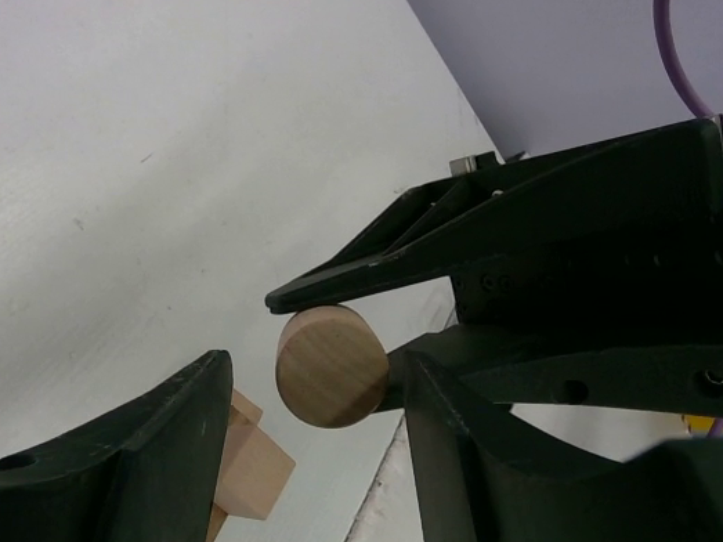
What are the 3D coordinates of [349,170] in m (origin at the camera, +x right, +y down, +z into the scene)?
(-0.012, -0.090, 0.492)

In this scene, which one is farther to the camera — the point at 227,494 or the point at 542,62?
the point at 542,62

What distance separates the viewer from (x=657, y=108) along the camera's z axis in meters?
0.680

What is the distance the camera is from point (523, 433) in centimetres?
8.7

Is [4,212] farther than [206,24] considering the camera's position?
No

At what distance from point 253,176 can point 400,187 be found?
0.594ft

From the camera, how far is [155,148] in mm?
354

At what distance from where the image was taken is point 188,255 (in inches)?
13.82

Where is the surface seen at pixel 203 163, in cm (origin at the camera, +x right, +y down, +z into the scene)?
(-11.1, -7.5, 38.0)

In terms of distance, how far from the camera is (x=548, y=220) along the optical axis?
147 mm

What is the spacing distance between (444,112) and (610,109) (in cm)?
22.6

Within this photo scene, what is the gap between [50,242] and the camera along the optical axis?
291mm

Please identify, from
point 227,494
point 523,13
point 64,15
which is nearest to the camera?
point 227,494

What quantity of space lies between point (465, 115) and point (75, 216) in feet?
1.654

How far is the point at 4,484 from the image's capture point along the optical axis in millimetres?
51

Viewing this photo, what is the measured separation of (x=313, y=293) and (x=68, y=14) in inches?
11.15

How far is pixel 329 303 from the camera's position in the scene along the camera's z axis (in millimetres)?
168

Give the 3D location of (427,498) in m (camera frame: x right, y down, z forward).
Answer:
(0.014, 0.049, 0.113)

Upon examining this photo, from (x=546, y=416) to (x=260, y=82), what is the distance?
0.474 metres

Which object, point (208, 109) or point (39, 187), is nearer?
point (39, 187)

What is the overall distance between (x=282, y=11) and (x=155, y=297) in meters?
0.294

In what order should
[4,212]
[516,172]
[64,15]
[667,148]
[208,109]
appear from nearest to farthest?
[667,148] → [516,172] → [4,212] → [64,15] → [208,109]

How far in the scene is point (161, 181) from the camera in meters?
0.351
